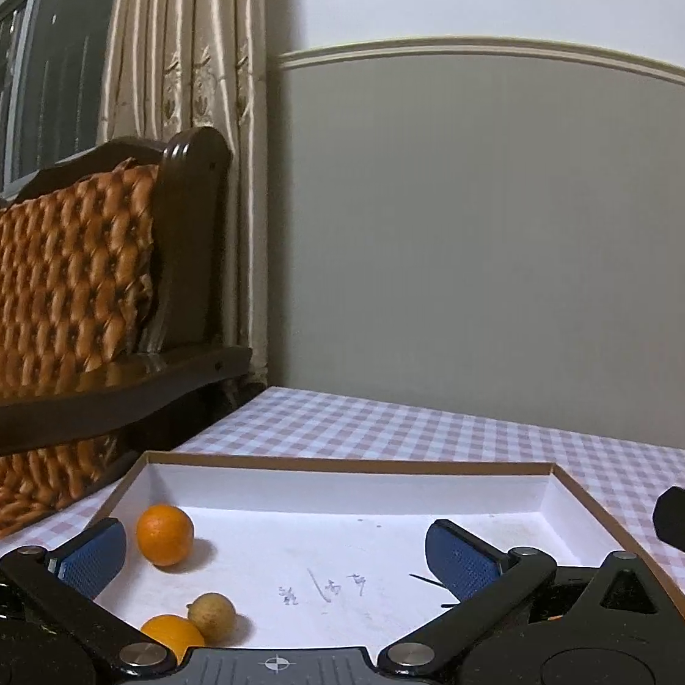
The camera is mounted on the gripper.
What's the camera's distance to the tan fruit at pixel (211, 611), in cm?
The camera is separated from the tan fruit at pixel (211, 611) by 20.1 centimeters.
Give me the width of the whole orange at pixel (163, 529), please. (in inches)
The estimated width of the whole orange at pixel (163, 529) is 1.4 inches.
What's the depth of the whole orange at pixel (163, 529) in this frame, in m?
The range from the camera to the whole orange at pixel (163, 529) is 0.254 meters.
